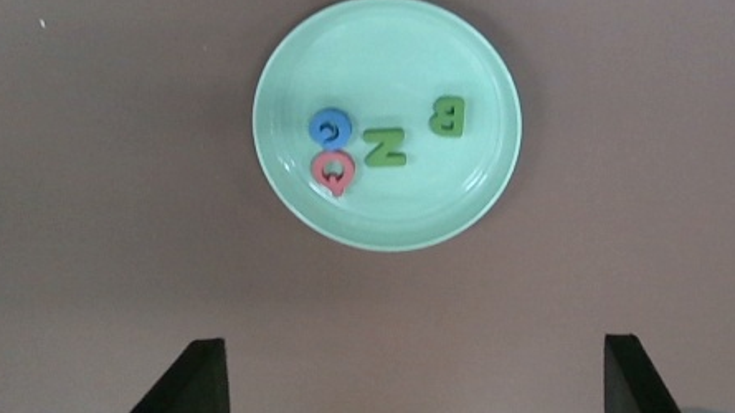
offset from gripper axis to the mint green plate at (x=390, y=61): 4 cm left / 6 cm up
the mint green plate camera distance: 48 cm
